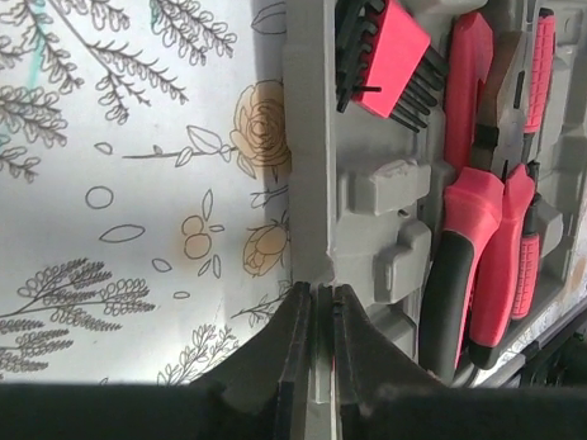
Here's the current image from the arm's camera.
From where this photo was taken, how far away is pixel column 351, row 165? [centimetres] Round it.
17
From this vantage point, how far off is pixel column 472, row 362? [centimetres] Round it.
24
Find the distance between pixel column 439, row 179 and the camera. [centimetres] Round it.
20
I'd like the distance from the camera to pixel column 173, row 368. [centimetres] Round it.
15
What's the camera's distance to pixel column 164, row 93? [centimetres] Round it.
13
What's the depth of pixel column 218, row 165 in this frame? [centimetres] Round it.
14
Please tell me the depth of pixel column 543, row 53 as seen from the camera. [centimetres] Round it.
22
